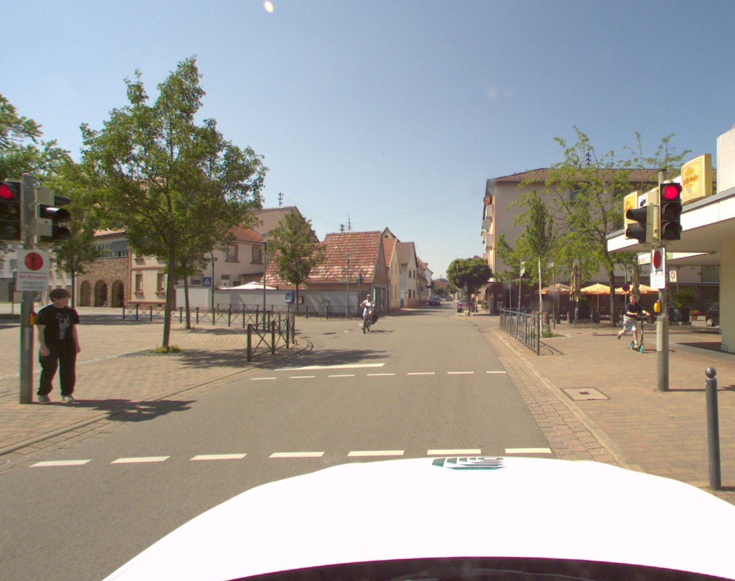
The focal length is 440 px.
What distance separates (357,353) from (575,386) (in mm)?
7175

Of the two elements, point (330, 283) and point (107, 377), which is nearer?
point (107, 377)

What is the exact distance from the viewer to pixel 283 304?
37.6 m

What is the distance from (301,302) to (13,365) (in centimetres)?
2513

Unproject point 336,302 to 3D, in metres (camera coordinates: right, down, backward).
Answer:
(-2.09, 0.93, -35.41)

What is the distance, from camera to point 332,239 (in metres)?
44.0

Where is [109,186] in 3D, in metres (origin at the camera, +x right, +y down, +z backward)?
(-6.63, -2.74, -13.46)

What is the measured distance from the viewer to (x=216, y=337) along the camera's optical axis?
1916 cm

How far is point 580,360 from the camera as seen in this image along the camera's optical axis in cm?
873

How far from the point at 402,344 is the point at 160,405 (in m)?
8.41

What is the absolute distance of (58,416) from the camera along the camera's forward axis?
6739mm

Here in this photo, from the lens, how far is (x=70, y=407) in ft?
23.9

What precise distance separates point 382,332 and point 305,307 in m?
17.5

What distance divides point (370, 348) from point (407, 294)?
143ft

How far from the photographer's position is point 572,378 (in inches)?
270

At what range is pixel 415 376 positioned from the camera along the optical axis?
7.98m

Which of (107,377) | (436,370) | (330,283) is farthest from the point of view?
(330,283)

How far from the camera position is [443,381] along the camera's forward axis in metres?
7.49

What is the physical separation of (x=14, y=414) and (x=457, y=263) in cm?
3308

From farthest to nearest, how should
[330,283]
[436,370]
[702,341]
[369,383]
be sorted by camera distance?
1. [330,283]
2. [702,341]
3. [436,370]
4. [369,383]

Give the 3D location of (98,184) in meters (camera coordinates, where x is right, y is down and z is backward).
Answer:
(-6.59, -2.66, -12.90)

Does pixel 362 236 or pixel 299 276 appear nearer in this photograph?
pixel 299 276

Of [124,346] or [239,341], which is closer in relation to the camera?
[124,346]
